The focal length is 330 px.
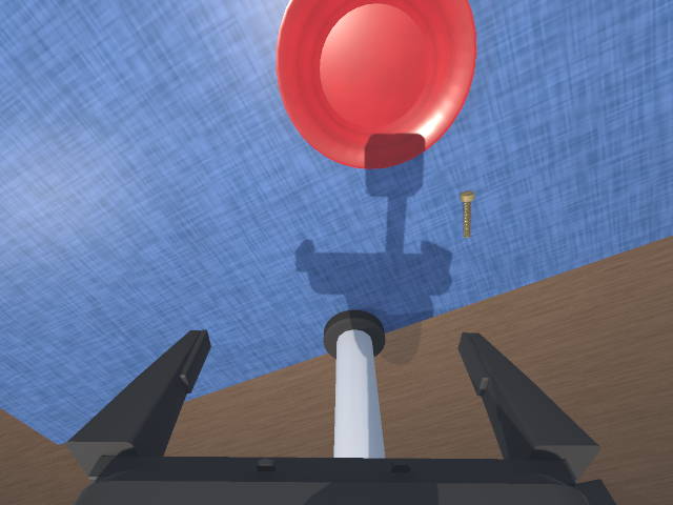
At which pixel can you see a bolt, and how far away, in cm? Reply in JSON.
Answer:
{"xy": [467, 211], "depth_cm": 38.6}

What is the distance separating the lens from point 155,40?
31.4cm

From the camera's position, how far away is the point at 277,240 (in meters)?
0.420

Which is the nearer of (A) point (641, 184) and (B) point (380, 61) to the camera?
(B) point (380, 61)

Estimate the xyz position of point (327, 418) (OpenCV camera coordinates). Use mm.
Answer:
(-54, 997, 2002)

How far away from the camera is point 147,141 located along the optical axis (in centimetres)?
36.1

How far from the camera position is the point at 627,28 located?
305mm

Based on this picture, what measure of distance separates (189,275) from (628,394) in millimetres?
2429

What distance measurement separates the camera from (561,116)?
1.126 feet

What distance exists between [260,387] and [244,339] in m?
1.526

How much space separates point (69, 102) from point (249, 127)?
0.604 ft

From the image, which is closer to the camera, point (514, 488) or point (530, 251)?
point (514, 488)

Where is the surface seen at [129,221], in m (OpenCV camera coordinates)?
(-0.254, -0.038, 0.410)

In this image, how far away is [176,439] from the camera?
2132 mm

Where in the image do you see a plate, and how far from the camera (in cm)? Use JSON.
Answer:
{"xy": [374, 75], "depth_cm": 32.3}

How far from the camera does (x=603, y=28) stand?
1.002 feet

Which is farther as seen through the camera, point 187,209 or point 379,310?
point 379,310

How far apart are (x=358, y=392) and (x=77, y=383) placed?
1.656 ft

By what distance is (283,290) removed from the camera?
0.460 metres
